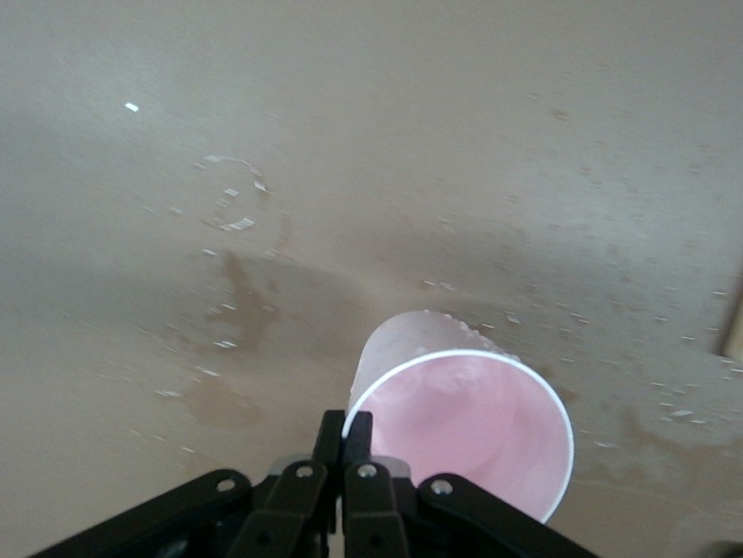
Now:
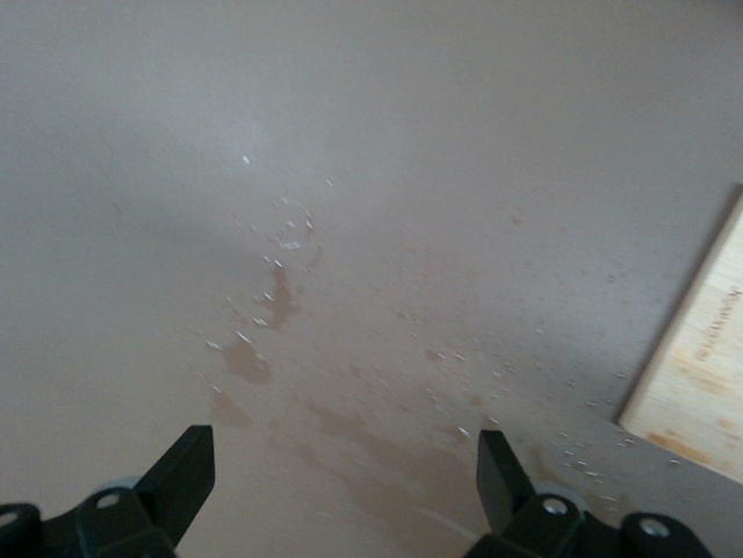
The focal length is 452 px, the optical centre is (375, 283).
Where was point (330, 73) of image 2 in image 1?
out of view
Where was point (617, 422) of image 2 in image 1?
[722, 353]
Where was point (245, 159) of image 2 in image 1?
[130, 106]
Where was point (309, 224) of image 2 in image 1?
[260, 186]
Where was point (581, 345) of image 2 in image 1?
[667, 268]
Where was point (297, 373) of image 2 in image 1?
[298, 400]
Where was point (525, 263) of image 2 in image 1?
[580, 173]
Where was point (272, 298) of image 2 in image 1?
[233, 306]
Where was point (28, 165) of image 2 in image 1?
out of view
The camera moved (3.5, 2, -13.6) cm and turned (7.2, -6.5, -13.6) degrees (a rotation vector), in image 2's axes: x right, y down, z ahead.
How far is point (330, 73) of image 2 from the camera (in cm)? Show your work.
In image 1: out of view, so can't triangulate
Depth by eye ≈ 41.0 cm
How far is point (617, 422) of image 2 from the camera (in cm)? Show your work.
In image 1: (722, 353)
Lens distortion: small
Without the rotation = (722, 353) rotated by (-7.2, 6.5, 13.6) degrees = (790, 522)
Disparity in x = 790 - 617 = 173 px
Pixels from centre = 790 - 375 = 415 px
Depth = (focal length · move right - pixels from centre · move ahead) / disparity = (452 · 3.5 - 415 · (-13.6)) / 173 = (1582 - (-5644)) / 173 = 7226 / 173 = 41.8 cm
